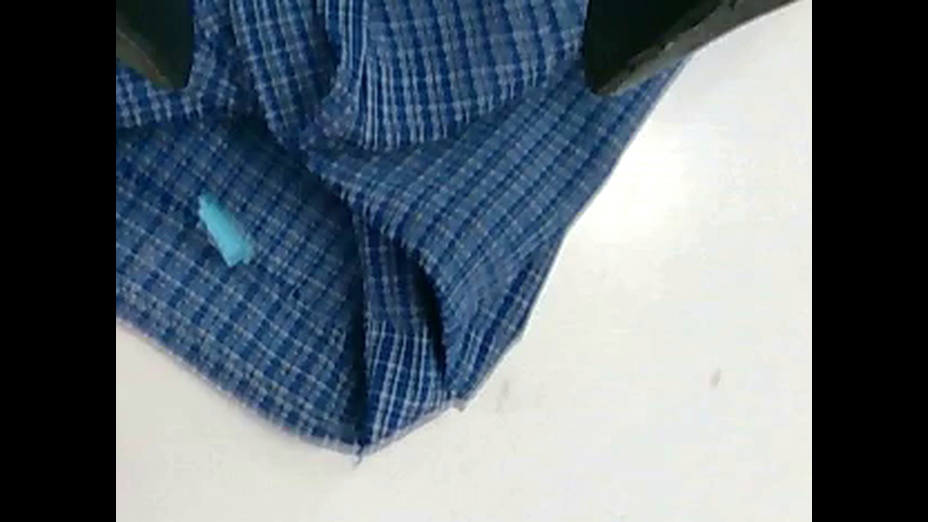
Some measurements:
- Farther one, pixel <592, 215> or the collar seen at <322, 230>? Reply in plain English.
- Comparing how far pixel <592, 215> and the collar seen at <322, 230> are from the camera, the farther is pixel <592, 215>.
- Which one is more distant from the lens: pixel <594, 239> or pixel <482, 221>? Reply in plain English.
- As for pixel <594, 239> and pixel <482, 221>, the farther away is pixel <594, 239>.
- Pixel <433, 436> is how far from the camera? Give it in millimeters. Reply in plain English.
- Along the camera's viewing axis, pixel <433, 436> is 294 millimeters out.
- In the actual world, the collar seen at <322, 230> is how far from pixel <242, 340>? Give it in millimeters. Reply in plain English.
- The segment joining the collar seen at <322, 230> and pixel <242, 340> has a length of 41 millimeters.
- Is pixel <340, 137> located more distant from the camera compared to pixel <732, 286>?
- No.
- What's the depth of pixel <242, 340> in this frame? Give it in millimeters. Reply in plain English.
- Pixel <242, 340> has a depth from the camera of 264 millimeters.
